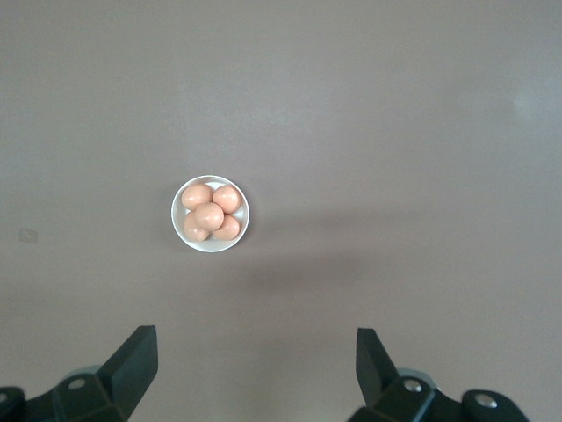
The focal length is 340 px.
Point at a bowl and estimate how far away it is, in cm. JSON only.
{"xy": [212, 245], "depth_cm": 53.6}
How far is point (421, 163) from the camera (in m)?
0.564
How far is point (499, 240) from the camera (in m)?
0.587
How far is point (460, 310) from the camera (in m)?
0.604
